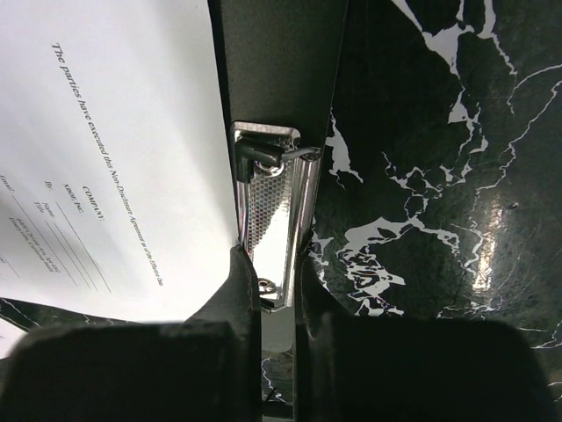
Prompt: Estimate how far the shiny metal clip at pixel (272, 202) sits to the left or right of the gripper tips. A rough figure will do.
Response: Left 3 mm

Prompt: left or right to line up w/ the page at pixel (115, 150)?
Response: Left

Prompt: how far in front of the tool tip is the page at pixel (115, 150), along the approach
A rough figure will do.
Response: 17 mm

